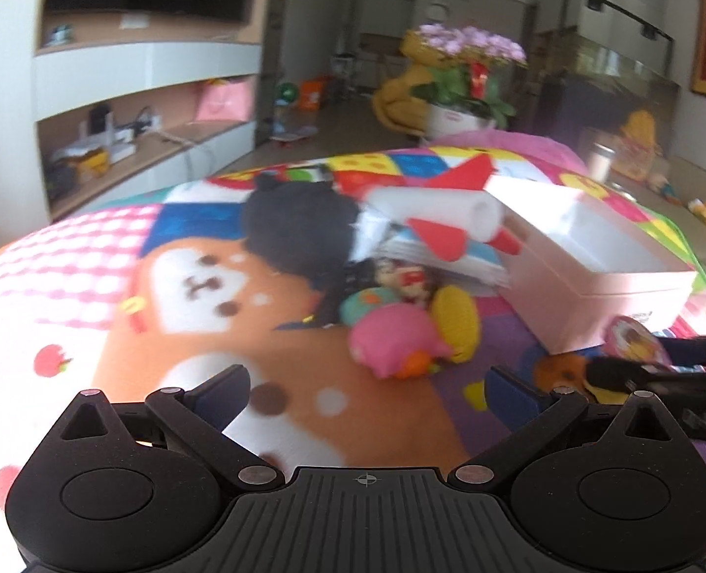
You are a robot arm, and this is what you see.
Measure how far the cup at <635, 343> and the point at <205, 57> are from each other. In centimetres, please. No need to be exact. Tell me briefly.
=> Approximately 195 cm.
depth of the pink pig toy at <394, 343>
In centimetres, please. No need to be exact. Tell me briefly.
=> About 19 cm from the camera.
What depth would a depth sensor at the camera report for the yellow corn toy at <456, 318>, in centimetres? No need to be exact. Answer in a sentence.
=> It's roughly 21 cm from the lens.
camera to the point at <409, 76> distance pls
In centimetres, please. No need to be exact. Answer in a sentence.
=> I'd estimate 182 cm.
